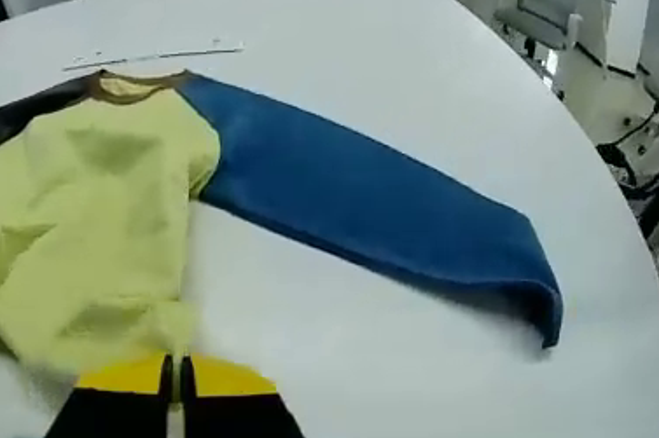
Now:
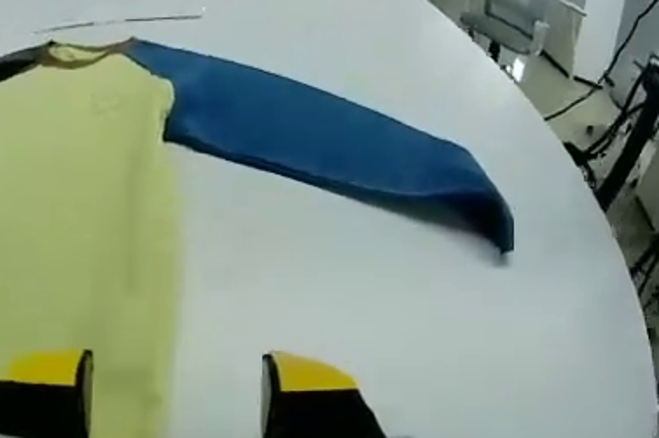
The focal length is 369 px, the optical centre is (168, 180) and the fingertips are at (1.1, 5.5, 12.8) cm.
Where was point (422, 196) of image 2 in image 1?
[473, 283]
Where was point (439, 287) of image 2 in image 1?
[481, 389]
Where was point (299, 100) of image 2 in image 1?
[349, 152]
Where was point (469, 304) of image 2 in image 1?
[506, 405]
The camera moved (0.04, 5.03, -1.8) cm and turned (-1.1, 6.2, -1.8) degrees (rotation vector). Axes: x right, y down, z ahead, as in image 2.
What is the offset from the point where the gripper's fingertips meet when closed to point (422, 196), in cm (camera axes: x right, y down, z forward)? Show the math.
Same point in image 1: (473, 283)
Lens distortion: too large to triangulate
Depth ≈ 20.2 cm
Right of the camera ≈ 16.7 cm
Down from the camera ≈ 1.0 cm
Offset = (right, down, depth) - fingertips = (16.7, 1.0, 20.2) - (1.1, 5.5, 12.8) = (15.6, -4.5, 7.4) cm
Between the fingers? no
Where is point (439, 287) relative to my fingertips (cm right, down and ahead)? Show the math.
Same point in image 1: (481, 389)
Lens distortion: too large to triangulate
Depth ≈ 16.0 cm
Right of the camera ≈ 15.2 cm
Down from the camera ≈ 6.0 cm
Offset = (right, down, depth) - fingertips = (15.2, 6.0, 16.0) - (1.1, 5.5, 12.8) = (14.1, 0.5, 3.2) cm
Between the fingers? no
